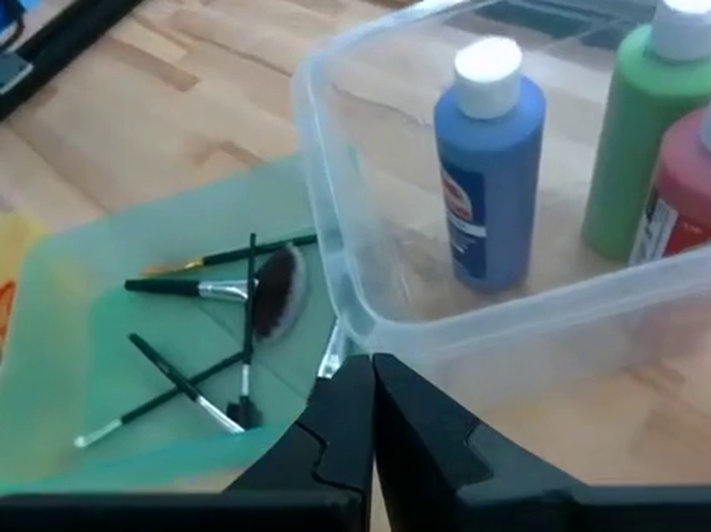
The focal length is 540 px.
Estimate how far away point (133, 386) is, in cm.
38.9
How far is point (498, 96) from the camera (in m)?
0.227
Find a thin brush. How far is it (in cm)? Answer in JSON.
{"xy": [169, 370], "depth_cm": 37.4}
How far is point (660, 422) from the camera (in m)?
0.287
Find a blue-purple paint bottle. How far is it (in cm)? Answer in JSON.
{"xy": [490, 109], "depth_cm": 23.2}
